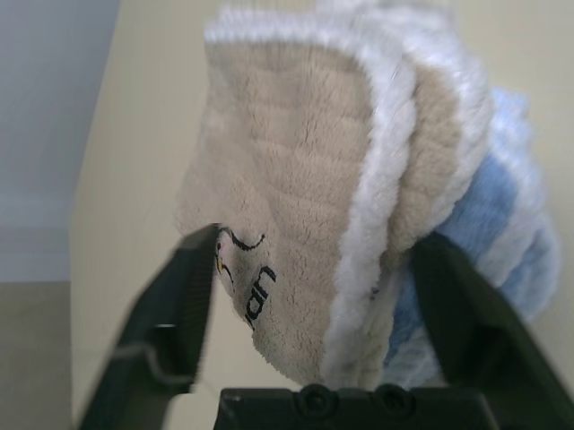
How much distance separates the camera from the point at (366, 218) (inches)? Roughly 3.8 in.
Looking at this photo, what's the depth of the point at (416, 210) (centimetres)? Roughly 10.1 cm.
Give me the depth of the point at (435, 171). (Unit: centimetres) Roughly 9.8 cm.
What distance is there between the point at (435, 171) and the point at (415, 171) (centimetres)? Roughly 0.5 cm.
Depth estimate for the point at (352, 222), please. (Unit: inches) Roughly 3.8 in.
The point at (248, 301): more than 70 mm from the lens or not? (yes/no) Yes.
